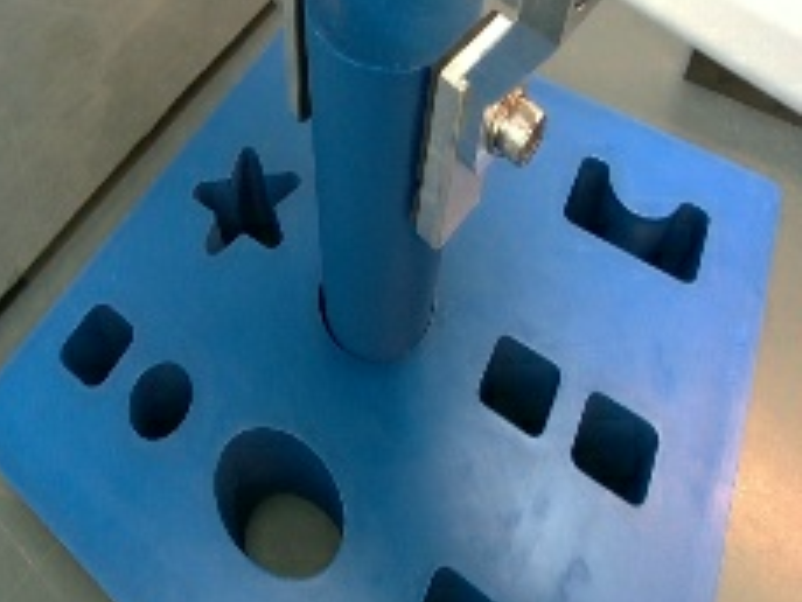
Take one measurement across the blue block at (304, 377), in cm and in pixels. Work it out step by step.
Physical span: about 24.8 cm
Edges: (31, 335), (738, 444)
Span in the image = sqrt((738 - 31)^2 + (444 - 335)^2) = 715 px
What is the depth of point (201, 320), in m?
0.21
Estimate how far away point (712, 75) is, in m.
0.31
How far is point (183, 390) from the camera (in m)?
0.21
